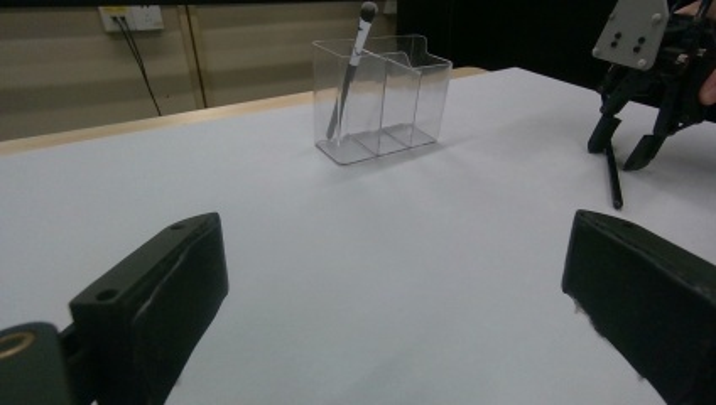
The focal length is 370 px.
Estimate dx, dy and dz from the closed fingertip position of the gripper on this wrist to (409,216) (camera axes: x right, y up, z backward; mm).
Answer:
(31, -4, -177)

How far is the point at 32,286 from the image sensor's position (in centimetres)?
21.5

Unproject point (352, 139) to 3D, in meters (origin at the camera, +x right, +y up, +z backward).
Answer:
(-0.006, 0.059, -0.338)

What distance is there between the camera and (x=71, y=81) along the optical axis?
117.1 cm

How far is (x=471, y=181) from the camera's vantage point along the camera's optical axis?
1.116 feet

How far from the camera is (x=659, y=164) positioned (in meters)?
0.388

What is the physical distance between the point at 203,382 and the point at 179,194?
0.172m

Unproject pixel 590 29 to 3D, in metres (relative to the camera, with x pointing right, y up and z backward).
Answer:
(0.650, 0.487, -1.019)

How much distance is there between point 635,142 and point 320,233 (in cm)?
40.6

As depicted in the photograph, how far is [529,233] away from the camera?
0.279 metres

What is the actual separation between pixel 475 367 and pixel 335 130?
0.742 feet

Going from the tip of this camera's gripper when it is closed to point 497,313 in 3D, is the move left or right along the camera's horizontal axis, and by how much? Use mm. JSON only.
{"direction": "right", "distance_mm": 72}

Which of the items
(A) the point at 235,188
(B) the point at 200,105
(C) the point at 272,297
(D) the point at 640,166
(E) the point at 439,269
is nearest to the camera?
(C) the point at 272,297

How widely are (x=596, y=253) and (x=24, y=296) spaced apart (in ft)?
0.917

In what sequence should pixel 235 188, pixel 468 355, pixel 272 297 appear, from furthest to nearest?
pixel 235 188 → pixel 272 297 → pixel 468 355

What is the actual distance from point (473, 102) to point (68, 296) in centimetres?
49.8

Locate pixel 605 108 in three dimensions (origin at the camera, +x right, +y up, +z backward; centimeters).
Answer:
(26.2, 10.0, -38.5)

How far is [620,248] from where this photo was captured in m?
0.075

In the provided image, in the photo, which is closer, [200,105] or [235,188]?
[235,188]

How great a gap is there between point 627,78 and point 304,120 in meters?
0.339

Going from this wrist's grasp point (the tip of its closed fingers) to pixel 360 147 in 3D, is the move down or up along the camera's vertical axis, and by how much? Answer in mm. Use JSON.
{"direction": "up", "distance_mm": 60}

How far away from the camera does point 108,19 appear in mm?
1140

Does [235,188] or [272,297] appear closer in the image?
[272,297]

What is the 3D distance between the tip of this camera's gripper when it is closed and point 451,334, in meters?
0.118

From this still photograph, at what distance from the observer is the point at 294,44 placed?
1603 mm

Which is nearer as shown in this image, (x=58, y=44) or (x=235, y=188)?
(x=235, y=188)

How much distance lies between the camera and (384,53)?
14.68 inches
